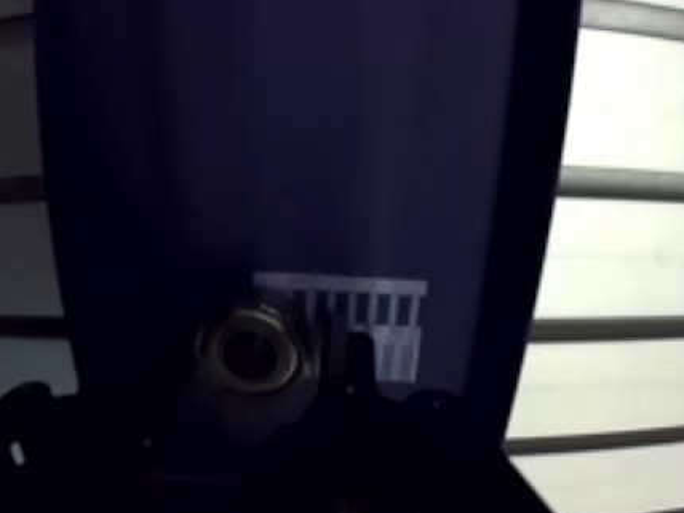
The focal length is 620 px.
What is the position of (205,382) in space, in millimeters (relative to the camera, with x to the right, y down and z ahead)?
(-43, 40, 187)

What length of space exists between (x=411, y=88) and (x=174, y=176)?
0.07 meters

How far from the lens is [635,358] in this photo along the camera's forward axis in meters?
0.19

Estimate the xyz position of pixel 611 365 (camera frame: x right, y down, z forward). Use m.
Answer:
(0.092, 0.037, 0.194)

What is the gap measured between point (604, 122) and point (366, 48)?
7.0 centimetres

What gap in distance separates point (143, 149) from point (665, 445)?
0.22 metres

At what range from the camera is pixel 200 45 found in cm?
15.2

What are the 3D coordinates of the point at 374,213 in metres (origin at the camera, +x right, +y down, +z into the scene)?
(0.009, -0.012, 0.168)

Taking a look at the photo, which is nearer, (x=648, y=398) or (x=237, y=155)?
(x=237, y=155)

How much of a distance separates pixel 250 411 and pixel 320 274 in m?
0.05

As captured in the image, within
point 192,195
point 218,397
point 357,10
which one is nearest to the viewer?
point 357,10

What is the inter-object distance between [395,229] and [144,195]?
0.235ft

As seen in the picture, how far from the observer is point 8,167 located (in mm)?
171

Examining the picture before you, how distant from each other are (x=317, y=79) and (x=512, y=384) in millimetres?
98

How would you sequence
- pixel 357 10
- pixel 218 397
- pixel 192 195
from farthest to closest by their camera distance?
1. pixel 218 397
2. pixel 192 195
3. pixel 357 10

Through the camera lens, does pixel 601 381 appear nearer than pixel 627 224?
No

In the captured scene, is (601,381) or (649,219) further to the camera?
(601,381)

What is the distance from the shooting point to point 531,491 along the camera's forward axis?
9.7 centimetres

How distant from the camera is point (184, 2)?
147 mm

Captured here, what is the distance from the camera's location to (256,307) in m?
0.17

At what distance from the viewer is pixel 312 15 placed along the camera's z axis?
14.8 cm

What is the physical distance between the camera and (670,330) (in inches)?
7.51

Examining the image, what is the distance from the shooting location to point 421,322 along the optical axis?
18.1 centimetres
